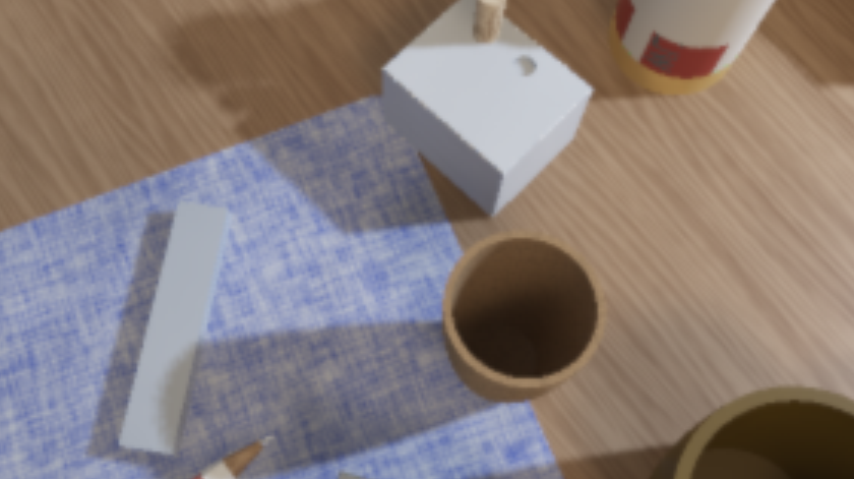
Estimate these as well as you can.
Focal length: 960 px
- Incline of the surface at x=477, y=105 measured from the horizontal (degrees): 0 degrees
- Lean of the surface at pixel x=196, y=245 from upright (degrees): 90 degrees
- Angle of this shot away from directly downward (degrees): 19 degrees
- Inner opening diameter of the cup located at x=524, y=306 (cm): 4.6 centimetres
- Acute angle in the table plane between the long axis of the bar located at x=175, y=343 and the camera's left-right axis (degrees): 82 degrees
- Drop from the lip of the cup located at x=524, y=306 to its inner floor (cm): 7.9 centimetres
